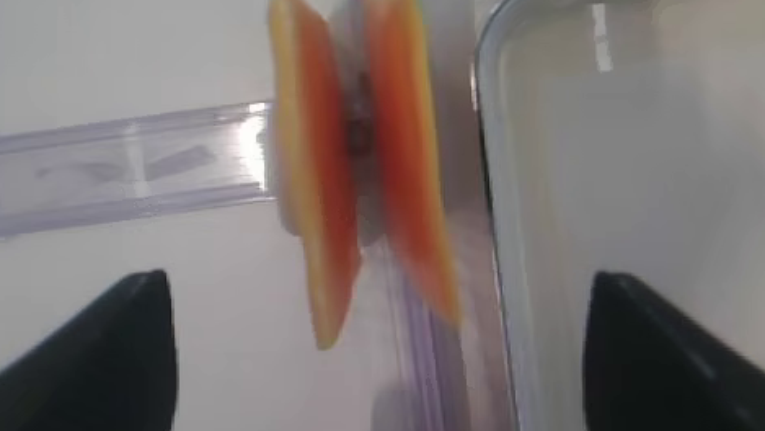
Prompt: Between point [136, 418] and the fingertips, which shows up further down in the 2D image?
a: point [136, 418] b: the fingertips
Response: a

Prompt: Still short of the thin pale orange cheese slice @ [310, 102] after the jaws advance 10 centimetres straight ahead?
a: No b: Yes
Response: a

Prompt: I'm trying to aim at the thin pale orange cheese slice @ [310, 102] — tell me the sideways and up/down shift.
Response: Left 1.5 centimetres, up 0.5 centimetres.

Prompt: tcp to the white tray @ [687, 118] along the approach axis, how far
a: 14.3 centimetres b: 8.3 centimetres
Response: a

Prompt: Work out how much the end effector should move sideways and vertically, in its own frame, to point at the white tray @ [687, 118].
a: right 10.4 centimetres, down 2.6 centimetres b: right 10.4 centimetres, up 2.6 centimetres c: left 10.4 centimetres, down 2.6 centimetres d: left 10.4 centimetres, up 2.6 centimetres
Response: a

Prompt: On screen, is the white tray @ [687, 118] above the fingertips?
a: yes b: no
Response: a

